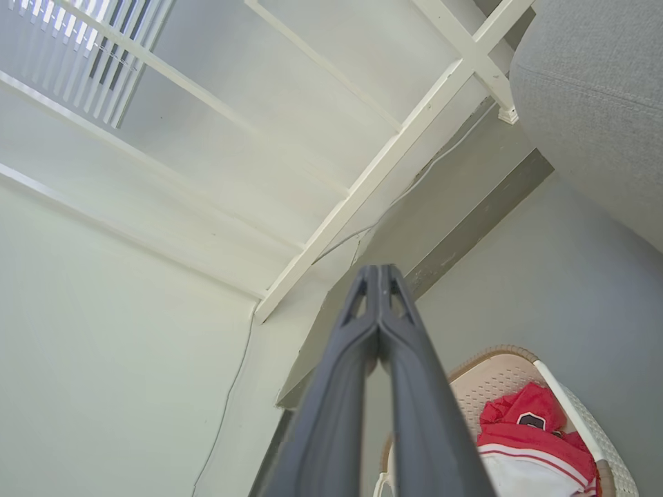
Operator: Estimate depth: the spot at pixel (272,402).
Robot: About 97.8 cm
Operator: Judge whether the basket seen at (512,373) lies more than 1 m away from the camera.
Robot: Nope
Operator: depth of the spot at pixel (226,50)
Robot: About 82.5 cm
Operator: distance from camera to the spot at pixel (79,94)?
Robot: About 84.8 cm
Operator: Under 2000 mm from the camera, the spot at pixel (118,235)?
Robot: Yep
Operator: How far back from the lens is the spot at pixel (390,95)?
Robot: About 88.6 cm
